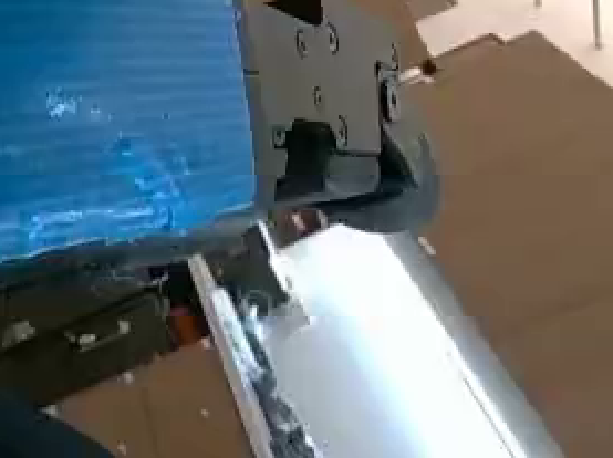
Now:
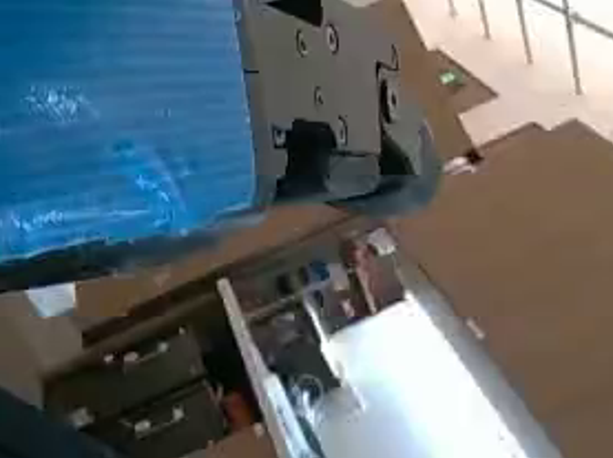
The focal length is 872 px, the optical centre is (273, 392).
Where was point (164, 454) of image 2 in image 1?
[108, 368]
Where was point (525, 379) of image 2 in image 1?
[475, 297]
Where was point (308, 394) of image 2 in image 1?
[257, 309]
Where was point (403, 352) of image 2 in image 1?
[355, 272]
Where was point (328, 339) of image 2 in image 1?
[278, 252]
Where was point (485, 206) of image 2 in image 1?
[440, 119]
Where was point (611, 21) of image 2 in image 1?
out of view
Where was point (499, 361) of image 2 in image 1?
[449, 278]
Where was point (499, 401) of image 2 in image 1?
[448, 319]
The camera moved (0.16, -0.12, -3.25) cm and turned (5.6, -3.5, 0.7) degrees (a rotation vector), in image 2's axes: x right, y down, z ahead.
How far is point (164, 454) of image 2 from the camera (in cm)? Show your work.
In image 1: (108, 368)
Lens distortion: small
With the camera's turn undone = (108, 368) rotated by (-5.6, 3.5, -0.7) degrees = (163, 455)
Parallax in x = 163 - 164 = -1 px, too small to triangulate
Estimated depth: about 298.8 cm
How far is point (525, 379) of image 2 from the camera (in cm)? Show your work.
In image 1: (475, 297)
Lens distortion: small
With the camera's turn undone = (475, 297) rotated by (-5.6, 3.5, -0.7) degrees = (530, 379)
Parallax in x = 530 - 525 = 5 px, too small to triangulate
Estimated depth: about 267.5 cm
